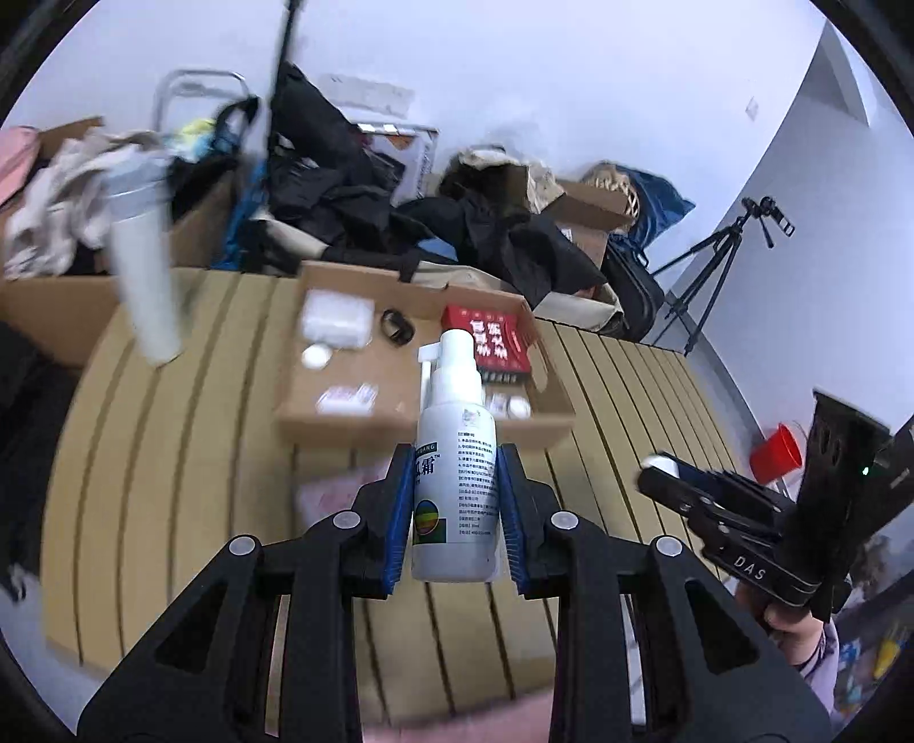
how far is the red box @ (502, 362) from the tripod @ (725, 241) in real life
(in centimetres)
113.2 centimetres
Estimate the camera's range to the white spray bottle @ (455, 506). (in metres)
0.096 metres
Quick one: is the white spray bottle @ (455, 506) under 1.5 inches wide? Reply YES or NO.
YES
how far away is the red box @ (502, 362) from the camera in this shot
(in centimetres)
43.8 centimetres
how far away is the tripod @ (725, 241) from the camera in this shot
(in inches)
36.8 inches
